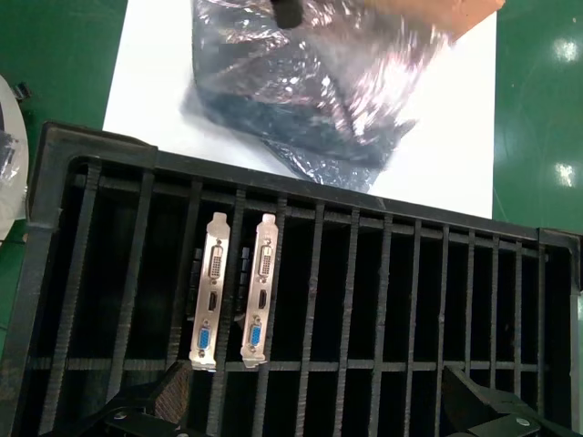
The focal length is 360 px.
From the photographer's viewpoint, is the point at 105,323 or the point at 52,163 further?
the point at 105,323

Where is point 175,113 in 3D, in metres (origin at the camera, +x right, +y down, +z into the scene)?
(-0.141, -0.129, 0.426)

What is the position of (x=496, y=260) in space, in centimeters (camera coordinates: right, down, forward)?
(24.3, 4.8, 42.3)

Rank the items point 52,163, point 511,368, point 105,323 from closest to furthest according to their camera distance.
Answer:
point 52,163
point 105,323
point 511,368

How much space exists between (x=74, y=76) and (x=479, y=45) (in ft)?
3.383

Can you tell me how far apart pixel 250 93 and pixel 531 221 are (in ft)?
5.745

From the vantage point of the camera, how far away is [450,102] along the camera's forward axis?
58.8 cm

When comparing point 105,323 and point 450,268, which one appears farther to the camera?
point 450,268

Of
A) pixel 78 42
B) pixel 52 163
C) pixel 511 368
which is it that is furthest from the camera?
pixel 78 42

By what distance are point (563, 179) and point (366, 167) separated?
6.080ft

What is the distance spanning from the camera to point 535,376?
431 mm

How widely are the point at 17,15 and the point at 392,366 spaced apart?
126.6 cm

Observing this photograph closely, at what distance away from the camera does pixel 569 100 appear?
1.903 metres

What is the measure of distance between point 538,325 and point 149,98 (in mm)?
547

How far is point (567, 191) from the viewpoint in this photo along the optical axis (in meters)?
1.824

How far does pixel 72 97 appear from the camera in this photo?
1000 millimetres

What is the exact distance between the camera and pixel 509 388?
0.419m

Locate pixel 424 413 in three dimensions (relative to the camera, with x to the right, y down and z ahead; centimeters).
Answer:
(14.0, 20.7, 38.0)

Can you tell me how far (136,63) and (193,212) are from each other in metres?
0.235

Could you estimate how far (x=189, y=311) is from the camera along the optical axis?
0.290 m

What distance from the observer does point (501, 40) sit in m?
1.752

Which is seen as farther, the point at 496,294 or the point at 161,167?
the point at 496,294

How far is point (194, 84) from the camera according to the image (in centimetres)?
43.3
